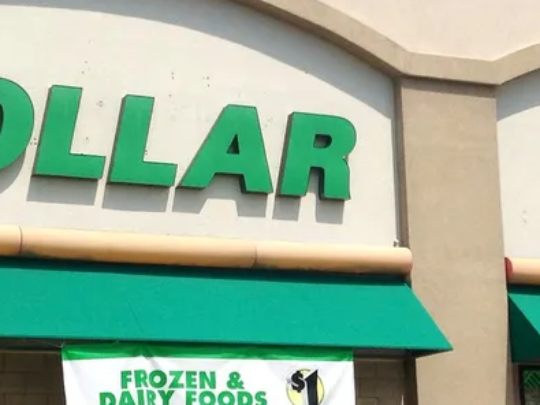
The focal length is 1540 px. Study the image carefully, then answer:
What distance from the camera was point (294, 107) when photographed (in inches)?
758

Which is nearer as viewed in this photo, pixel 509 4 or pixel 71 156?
pixel 71 156

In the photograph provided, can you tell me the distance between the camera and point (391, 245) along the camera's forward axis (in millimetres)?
19340

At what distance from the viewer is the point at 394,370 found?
62.8 feet

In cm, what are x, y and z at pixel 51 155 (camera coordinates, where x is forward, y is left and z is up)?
(1752, 249, 54)

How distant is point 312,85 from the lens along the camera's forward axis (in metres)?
19.5

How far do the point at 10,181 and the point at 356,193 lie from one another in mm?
4493

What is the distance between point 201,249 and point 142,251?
74 centimetres

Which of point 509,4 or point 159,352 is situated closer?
point 159,352

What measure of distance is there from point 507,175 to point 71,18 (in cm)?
623

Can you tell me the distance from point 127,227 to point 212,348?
1.76 m

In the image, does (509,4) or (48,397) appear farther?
(509,4)

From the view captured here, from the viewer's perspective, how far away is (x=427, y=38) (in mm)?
20269

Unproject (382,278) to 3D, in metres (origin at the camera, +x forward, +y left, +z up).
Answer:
(19.12, -1.40, -0.95)

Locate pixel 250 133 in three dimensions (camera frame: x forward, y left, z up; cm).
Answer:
(1876, 23, 84)

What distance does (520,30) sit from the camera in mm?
20960

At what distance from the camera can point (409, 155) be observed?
19.7m

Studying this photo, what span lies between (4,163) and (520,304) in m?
6.89

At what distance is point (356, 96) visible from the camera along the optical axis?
1971 centimetres

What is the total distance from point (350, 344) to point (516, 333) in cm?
280

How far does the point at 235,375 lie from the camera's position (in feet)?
57.1
